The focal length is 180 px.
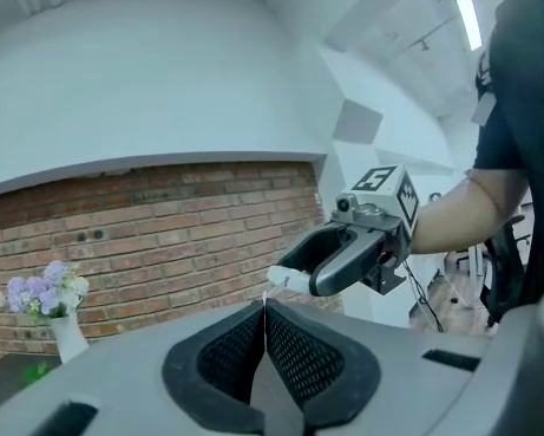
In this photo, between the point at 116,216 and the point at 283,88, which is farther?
the point at 283,88

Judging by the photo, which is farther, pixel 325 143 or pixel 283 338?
pixel 325 143

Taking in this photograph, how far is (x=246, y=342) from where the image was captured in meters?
0.086

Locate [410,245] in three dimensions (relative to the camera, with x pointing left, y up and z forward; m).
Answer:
(-0.172, -0.035, 0.194)

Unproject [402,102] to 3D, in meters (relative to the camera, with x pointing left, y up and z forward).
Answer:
(-1.436, 1.224, 1.489)

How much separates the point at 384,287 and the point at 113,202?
0.811 meters

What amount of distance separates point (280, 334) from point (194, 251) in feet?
2.080

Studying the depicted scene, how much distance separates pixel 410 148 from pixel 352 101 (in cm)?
113.4

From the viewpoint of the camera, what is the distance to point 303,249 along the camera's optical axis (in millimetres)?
222

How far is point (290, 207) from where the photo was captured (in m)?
0.891

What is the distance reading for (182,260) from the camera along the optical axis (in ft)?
2.023

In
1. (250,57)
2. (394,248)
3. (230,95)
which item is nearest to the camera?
(394,248)

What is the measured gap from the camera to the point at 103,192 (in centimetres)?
50.1

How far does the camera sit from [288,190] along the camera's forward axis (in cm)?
90.1

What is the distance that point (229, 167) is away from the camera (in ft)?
2.511

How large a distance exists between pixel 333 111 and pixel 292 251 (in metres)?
0.879

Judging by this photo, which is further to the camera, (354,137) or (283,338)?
(354,137)

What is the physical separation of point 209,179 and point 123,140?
0.362m

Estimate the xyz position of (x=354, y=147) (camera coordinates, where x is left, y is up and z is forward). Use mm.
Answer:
(-471, 396, 926)

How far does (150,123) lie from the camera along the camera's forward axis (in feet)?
1.641

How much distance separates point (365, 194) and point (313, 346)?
0.193 meters

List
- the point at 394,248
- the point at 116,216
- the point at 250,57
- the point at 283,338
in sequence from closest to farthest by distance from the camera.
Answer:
the point at 283,338
the point at 394,248
the point at 116,216
the point at 250,57

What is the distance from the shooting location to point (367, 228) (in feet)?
0.645
